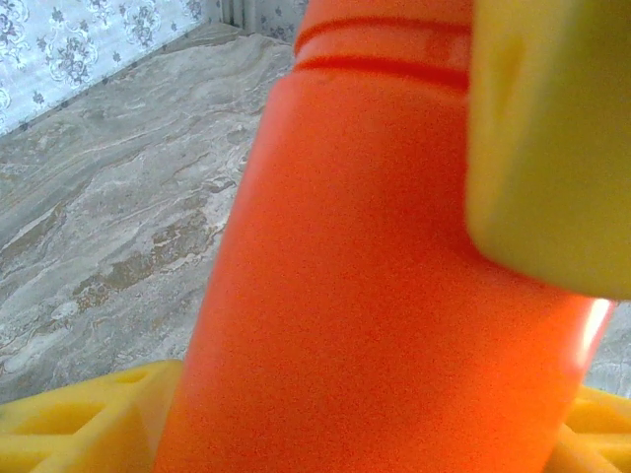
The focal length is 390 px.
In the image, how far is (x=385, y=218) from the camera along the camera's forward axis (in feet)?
0.13

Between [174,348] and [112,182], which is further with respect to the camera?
[112,182]

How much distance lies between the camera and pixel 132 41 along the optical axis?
49.6 cm

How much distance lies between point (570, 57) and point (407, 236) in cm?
2.0

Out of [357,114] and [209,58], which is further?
[209,58]

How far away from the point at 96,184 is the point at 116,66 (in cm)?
21.9

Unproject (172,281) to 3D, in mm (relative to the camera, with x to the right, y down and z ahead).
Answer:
(-115, 34, 300)

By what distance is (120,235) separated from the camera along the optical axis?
0.32 meters

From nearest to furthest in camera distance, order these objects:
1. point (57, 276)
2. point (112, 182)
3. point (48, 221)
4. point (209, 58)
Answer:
point (57, 276) → point (48, 221) → point (112, 182) → point (209, 58)

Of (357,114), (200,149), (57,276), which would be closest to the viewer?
(357,114)

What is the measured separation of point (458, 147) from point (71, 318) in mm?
308

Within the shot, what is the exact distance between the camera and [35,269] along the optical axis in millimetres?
293

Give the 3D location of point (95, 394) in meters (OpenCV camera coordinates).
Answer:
(-0.042, 0.029, 0.071)

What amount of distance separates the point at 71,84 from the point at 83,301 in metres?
0.29

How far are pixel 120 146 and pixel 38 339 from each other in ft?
0.70

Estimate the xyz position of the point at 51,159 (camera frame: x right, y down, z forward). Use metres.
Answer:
(-0.261, -0.076, 0.373)

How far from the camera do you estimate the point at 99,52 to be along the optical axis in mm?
457

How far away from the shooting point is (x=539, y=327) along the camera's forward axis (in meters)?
0.05

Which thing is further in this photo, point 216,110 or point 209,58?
point 209,58

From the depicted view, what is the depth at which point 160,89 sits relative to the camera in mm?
471

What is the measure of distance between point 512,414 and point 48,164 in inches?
17.19

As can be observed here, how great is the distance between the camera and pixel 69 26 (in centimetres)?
41.2

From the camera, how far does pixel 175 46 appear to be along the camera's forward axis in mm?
548
